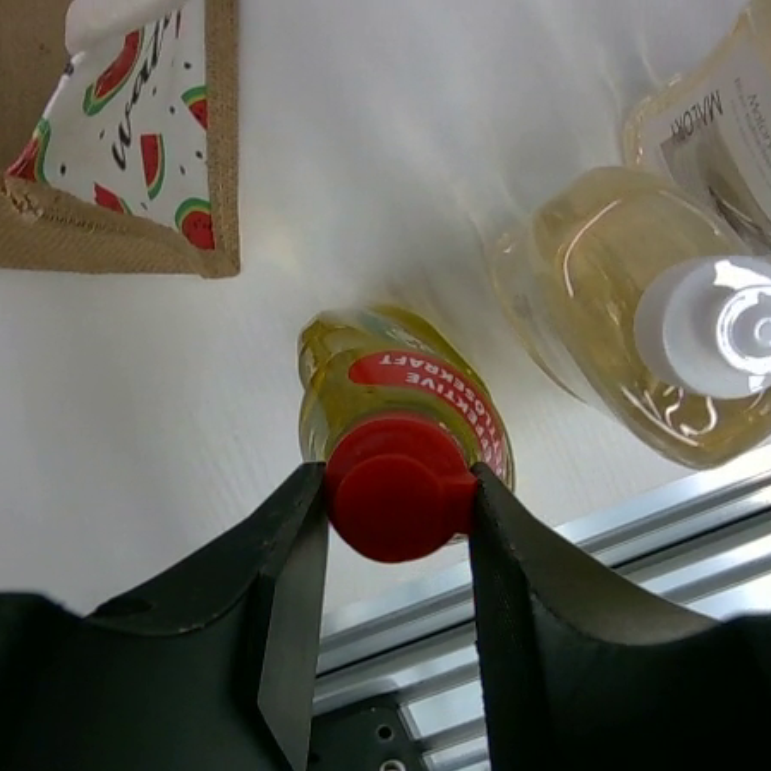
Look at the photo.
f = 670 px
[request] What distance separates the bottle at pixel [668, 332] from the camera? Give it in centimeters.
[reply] About 13.9 cm from the camera.
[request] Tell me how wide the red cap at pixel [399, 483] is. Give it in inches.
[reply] 1.1 in wide.
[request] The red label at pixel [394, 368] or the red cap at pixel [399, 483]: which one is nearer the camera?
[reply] The red cap is closer to the camera.
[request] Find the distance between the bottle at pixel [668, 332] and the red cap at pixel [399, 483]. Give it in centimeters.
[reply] I get 6.5 cm.
